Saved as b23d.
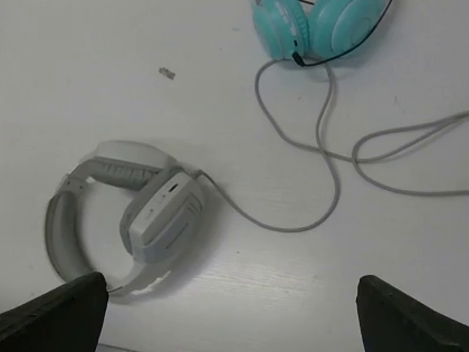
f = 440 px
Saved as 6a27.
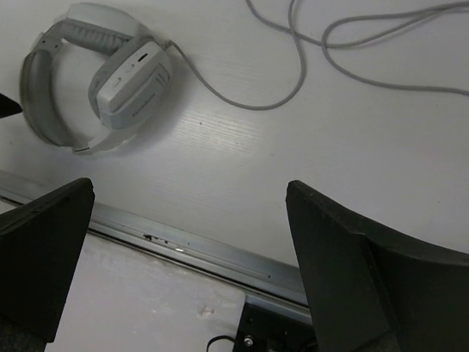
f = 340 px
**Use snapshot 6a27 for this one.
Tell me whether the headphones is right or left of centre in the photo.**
left

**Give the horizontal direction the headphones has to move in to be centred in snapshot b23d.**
left

